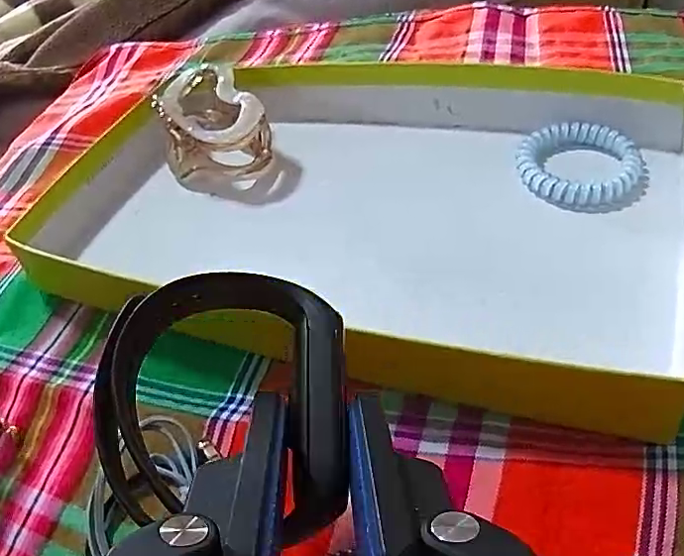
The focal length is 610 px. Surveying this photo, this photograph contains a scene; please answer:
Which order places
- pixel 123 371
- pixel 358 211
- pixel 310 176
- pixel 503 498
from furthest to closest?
1. pixel 310 176
2. pixel 358 211
3. pixel 503 498
4. pixel 123 371

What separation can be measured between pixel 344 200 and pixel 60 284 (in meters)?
0.130

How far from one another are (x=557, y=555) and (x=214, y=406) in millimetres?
121

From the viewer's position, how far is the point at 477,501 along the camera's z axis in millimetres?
161

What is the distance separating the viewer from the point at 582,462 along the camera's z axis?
0.525ft

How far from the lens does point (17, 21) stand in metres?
0.814

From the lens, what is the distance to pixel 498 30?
0.334m

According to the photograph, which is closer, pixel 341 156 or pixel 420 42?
pixel 341 156

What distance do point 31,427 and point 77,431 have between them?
24mm

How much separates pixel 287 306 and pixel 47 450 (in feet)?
0.440

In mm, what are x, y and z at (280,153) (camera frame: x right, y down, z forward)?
(-31, -62, 300)

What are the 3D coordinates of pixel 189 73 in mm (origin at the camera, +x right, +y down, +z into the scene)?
(-84, -114, 321)

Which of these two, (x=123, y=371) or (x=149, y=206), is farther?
(x=149, y=206)

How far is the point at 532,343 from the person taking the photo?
19.1 cm

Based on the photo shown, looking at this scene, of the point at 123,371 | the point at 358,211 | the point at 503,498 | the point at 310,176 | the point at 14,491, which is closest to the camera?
the point at 123,371

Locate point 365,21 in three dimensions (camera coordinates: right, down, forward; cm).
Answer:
(1.7, -17.3, 38.8)

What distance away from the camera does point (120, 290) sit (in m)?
0.223

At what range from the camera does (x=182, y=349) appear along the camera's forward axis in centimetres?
22.6

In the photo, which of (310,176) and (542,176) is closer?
(542,176)

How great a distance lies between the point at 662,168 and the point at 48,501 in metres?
0.274

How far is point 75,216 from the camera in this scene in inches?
11.33

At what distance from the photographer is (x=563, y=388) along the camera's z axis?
15.5cm

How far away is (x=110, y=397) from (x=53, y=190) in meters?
0.188
